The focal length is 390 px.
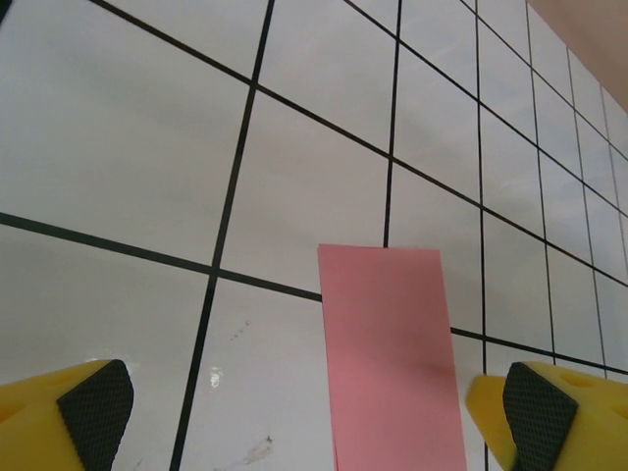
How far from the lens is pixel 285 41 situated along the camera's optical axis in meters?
0.219

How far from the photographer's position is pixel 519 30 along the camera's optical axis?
0.419m

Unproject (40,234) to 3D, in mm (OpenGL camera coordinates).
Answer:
(-95, 1, -135)

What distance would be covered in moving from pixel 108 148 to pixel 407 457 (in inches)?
8.32

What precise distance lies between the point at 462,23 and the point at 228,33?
0.817 feet

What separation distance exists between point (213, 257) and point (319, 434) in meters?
0.096

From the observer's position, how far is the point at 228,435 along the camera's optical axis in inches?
6.20

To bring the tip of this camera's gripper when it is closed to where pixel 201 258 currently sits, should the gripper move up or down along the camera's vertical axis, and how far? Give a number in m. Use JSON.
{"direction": "up", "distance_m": 0.025}

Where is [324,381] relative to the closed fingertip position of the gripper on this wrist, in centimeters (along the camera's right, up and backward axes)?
(0.4, -3.6, -9.5)

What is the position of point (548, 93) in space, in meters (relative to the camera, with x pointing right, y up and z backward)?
(0.264, 0.161, -0.429)

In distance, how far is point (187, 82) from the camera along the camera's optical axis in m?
0.179

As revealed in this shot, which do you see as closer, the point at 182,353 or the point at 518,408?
the point at 518,408

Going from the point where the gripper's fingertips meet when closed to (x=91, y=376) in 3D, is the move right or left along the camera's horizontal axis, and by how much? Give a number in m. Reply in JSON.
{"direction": "left", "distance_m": 0.048}

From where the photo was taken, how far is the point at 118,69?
0.162m

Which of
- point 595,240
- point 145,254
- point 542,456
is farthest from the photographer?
point 595,240

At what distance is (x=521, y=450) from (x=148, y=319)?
128 mm

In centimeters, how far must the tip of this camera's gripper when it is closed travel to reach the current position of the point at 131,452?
9.0

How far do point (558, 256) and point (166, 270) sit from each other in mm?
357

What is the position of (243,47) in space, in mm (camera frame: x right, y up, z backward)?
(-36, 99, -202)

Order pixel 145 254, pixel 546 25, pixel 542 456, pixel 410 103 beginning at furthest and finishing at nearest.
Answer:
pixel 546 25
pixel 410 103
pixel 145 254
pixel 542 456

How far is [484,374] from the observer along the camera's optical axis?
10.32 inches

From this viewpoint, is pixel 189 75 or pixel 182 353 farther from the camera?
pixel 189 75

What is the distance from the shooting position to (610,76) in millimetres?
566

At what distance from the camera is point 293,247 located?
0.194 metres

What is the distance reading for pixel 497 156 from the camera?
33.4cm

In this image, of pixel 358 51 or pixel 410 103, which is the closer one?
pixel 358 51
